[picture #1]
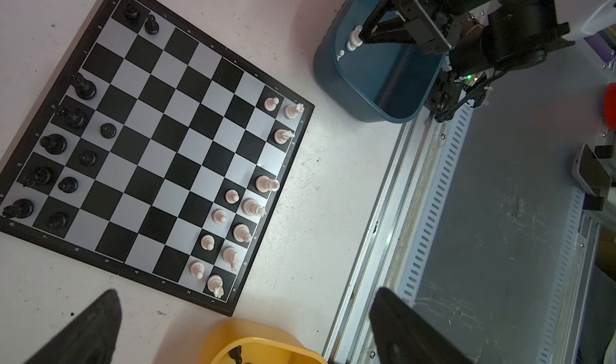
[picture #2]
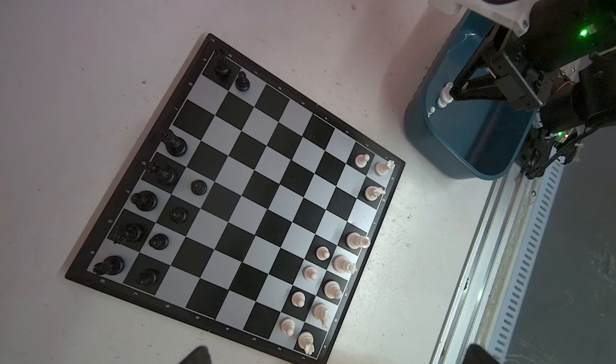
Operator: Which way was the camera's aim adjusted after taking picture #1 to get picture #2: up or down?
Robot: Up
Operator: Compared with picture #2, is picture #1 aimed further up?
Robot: No
